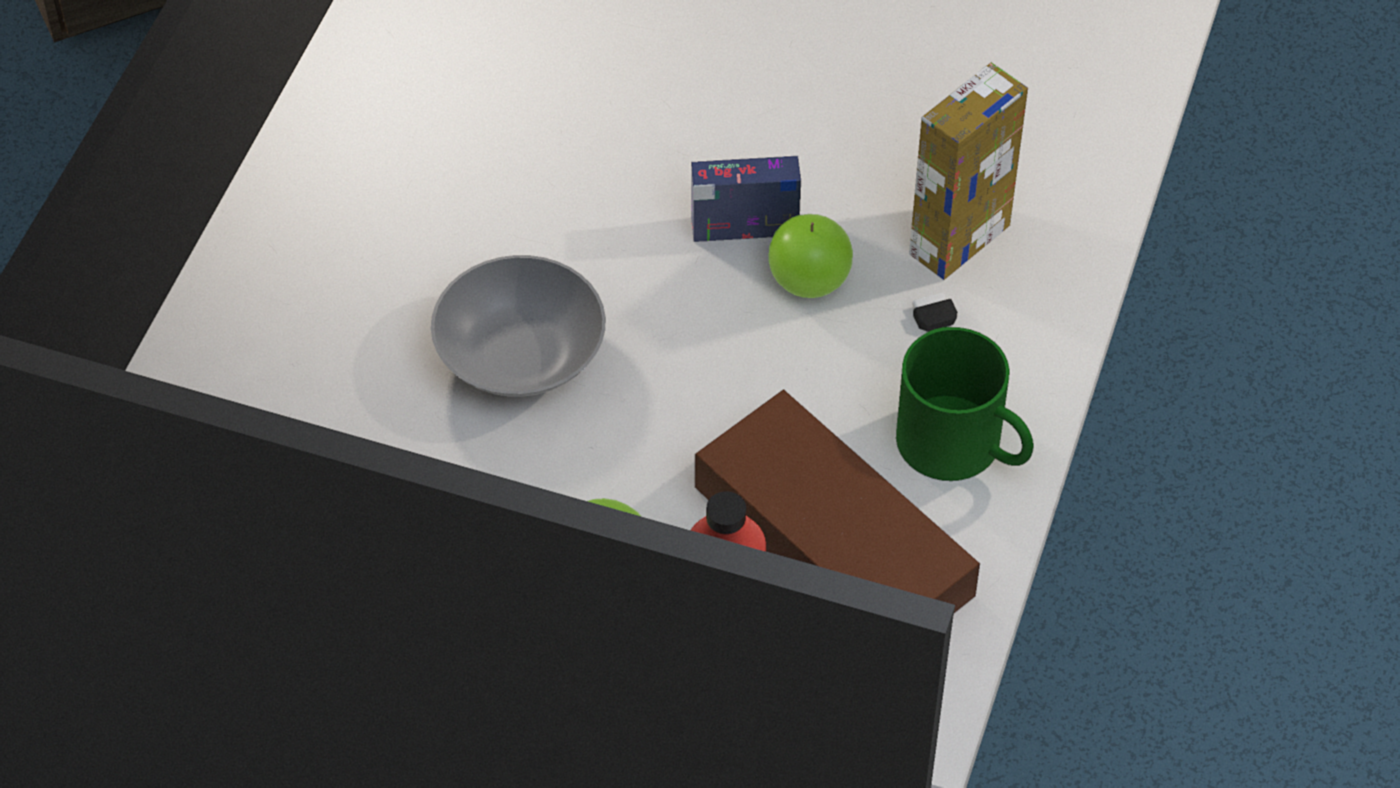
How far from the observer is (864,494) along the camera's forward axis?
236.3 centimetres

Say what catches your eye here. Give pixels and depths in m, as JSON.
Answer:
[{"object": "box", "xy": [743, 197], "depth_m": 2.535}]

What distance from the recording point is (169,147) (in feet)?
8.079

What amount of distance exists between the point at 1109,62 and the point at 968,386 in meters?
0.412

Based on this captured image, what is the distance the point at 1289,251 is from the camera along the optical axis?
11.987 feet

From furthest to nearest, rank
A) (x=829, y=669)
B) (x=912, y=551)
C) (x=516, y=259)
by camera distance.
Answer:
(x=516, y=259), (x=912, y=551), (x=829, y=669)

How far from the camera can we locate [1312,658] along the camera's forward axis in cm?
331.1

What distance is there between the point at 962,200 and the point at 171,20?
2.191 ft

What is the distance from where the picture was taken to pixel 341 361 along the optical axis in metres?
2.504

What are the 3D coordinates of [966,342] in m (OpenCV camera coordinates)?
(0.217, -0.042, 2.414)

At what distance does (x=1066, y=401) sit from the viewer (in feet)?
8.132

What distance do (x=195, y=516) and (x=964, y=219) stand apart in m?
0.876

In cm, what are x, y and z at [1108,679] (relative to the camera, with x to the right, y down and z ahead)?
(45.3, 31.7, 329.5)

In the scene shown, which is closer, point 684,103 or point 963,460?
point 963,460

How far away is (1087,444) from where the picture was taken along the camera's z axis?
11.426 ft

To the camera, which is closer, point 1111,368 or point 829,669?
point 829,669

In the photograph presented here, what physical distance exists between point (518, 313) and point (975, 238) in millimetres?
397

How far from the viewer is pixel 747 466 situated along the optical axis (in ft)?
7.805
